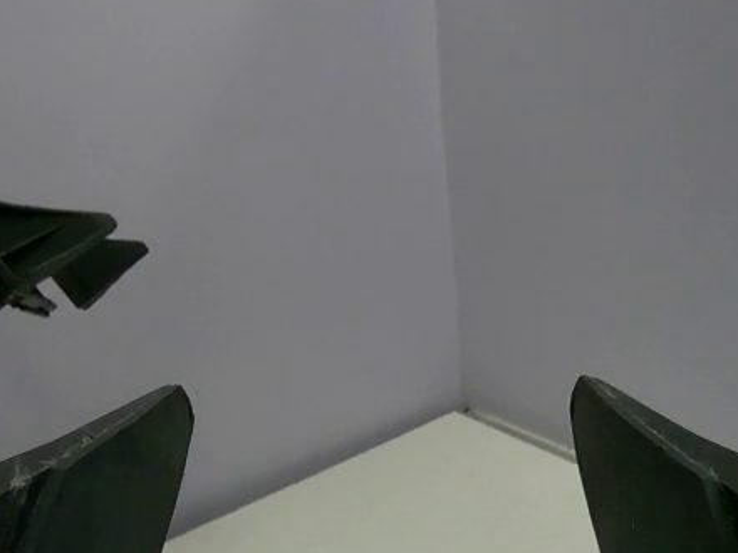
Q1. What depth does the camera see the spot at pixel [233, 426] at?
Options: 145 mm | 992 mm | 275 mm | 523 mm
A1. 992 mm

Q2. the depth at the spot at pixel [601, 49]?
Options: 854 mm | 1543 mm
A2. 854 mm

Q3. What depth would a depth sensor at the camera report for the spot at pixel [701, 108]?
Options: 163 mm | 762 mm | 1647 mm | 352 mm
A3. 762 mm

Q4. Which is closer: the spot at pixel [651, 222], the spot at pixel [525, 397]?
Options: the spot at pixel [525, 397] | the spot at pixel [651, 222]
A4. the spot at pixel [651, 222]

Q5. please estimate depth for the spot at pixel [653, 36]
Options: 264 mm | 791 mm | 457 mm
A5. 791 mm

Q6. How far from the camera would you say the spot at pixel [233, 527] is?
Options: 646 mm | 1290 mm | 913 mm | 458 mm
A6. 913 mm

